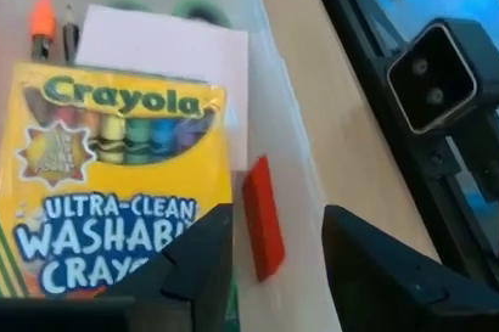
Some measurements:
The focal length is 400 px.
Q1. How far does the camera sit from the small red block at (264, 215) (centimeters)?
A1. Around 15.7 centimeters.

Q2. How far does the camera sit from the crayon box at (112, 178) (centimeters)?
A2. Around 12.0 centimeters.

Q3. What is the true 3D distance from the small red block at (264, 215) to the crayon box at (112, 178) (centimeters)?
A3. Around 6.3 centimeters.

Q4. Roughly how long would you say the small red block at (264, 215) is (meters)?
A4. Around 0.045 meters.

